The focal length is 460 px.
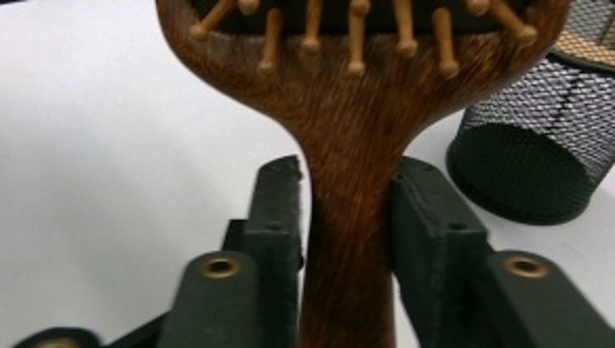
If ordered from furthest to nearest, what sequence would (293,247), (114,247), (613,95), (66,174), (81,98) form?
(81,98)
(66,174)
(114,247)
(613,95)
(293,247)

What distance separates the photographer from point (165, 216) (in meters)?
0.238

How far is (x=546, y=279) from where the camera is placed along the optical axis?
0.067 meters

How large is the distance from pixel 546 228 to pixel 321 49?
0.695ft

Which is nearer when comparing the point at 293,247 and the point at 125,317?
the point at 293,247

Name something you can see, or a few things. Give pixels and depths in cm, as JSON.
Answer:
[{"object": "hairbrush", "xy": [354, 190], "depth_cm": 8.8}]

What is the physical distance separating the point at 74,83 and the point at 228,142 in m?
0.129

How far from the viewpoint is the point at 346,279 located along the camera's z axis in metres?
0.090

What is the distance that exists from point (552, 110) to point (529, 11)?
5.54 inches

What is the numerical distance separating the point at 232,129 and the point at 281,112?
0.210 metres

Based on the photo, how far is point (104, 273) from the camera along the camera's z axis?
211 millimetres

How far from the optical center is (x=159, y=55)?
0.354 m

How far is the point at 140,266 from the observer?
215 mm

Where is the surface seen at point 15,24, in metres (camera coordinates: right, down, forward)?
(-0.245, -0.126, 0.379)

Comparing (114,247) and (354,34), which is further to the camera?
(114,247)

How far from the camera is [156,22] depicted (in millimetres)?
395

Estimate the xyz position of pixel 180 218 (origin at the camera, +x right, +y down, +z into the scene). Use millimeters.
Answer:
(-66, 23, 238)

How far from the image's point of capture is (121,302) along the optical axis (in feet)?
0.658
